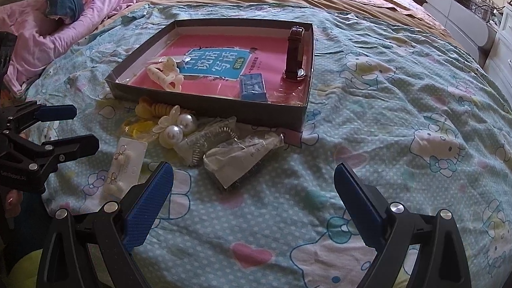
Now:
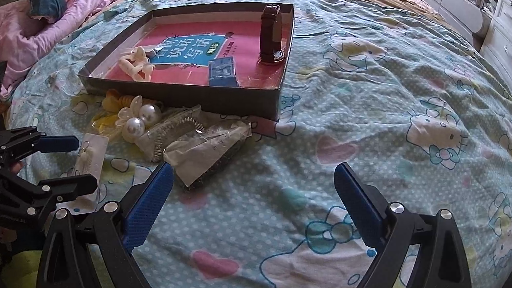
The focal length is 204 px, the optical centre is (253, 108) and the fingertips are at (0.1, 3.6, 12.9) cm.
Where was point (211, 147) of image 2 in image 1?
[248, 154]
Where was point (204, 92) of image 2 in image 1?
[237, 105]
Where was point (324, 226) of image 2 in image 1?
[342, 221]
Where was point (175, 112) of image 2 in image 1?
[212, 122]
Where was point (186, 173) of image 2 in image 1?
[226, 176]
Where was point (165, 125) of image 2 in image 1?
[203, 134]
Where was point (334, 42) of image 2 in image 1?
[349, 62]
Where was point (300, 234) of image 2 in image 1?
[322, 227]
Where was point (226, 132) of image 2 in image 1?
[261, 141]
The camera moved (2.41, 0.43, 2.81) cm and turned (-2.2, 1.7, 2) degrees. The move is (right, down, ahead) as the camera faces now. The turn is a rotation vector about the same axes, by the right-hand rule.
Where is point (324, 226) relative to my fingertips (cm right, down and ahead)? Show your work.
In image 1: (342, 221)
Lens distortion: too large to triangulate
Depth by eye ≈ 11.9 cm
Right of the camera ≈ 5.0 cm
Down from the camera ≈ 8.3 cm
Offset = (right, down, depth) - fingertips = (5.0, 8.3, 11.9) - (0.1, 3.6, 12.9) = (4.9, 4.7, -1.0) cm
Between the fingers? no
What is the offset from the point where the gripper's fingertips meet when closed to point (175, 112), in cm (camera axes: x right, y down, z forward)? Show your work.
In image 1: (212, 122)
Lens distortion: too large to triangulate
Depth by eye ≈ 18.6 cm
Right of the camera ≈ -7.5 cm
Down from the camera ≈ 0.4 cm
Offset = (right, down, depth) - fingertips = (-7.5, 0.4, 18.6) - (0.1, 3.6, 12.9) = (-7.6, -3.2, 5.7) cm
Between the fingers? no
